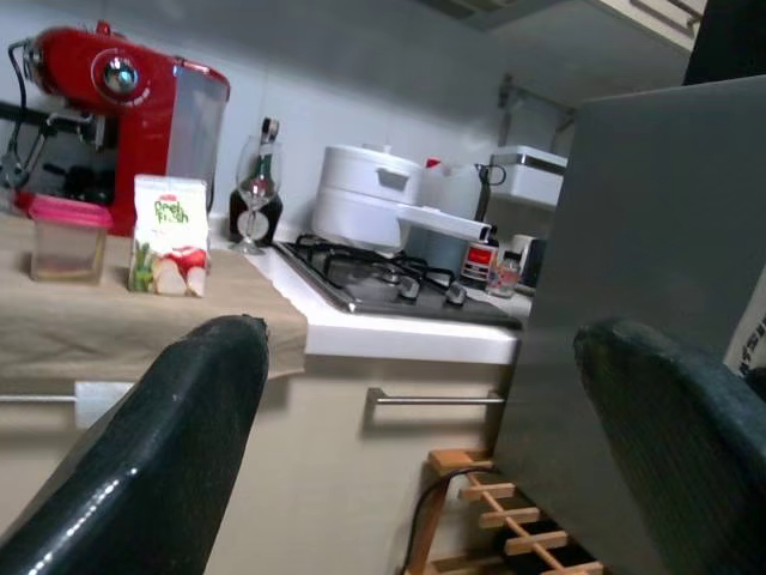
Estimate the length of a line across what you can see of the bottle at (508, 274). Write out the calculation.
Physical size ~ 6.1 cm
Endpoints: (490, 269), (519, 278)
Size in the image = sqrt((519 - 490)**2 + (278 - 269)**2) = 30 px
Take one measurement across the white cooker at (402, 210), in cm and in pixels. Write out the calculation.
Physical size ~ 15.9 cm
Endpoints: (395, 250), (412, 162)
Size in the image = sqrt((412 - 395)**2 + (250 - 162)**2) = 90 px
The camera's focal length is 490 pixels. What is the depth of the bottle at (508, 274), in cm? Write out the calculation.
Depth = focal length * physical size / size in the image = 490 * 6.1 / 30 = 99.6 cm
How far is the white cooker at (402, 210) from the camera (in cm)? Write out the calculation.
Depth = focal length * physical size / size in the image = 490 * 15.9 / 90 = 86.6 cm
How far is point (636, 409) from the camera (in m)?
0.08
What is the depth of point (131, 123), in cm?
69.6
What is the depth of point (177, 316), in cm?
44.9
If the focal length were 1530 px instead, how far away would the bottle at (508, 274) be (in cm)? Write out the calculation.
Depth = focal length * physical size / size in the image = 1530 * 6.1 / 30 = 311.1 cm
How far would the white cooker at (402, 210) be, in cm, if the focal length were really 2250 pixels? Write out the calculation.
Depth = focal length * physical size / size in the image = 2250 * 15.9 / 90 = 397.5 cm
